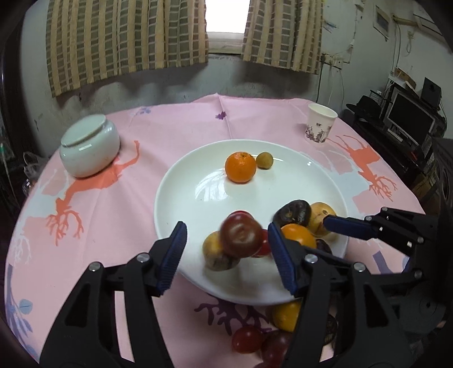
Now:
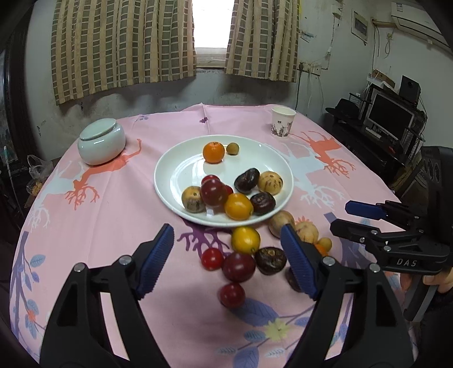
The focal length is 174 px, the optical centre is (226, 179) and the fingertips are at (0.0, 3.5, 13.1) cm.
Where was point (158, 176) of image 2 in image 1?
[161, 203]
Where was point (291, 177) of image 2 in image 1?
[345, 211]
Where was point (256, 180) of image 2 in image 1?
[307, 220]
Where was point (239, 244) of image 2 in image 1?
[285, 321]
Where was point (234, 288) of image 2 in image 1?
out of view
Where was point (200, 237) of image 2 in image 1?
[228, 312]
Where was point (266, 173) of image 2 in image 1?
[318, 208]
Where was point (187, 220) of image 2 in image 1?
[209, 293]
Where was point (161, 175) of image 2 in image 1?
[165, 202]
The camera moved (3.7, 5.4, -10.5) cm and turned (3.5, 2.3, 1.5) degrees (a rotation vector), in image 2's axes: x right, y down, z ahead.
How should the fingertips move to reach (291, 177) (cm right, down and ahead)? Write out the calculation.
In image 1: (345, 211)
Lens distortion: too large to triangulate
Estimated depth ≈ 30.2 cm
Right of the camera ≈ 11.9 cm
Down from the camera ≈ -0.4 cm
From the fingertips = (right, down, depth) - fingertips = (11.9, -0.4, 30.2) - (0.0, 3.5, 13.1) = (11.9, -3.9, 17.1) cm
Between the fingers? no
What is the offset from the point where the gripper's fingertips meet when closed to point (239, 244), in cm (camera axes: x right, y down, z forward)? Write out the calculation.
In image 1: (285, 321)
Lens distortion: too large to triangulate
Estimated depth ≈ 20.5 cm
Right of the camera ≈ 1.7 cm
Down from the camera ≈ 8.0 cm
From the fingertips = (right, down, depth) - fingertips = (1.7, 8.0, 20.5) - (0.0, 3.5, 13.1) = (1.7, 4.5, 7.4) cm
Between the fingers? no
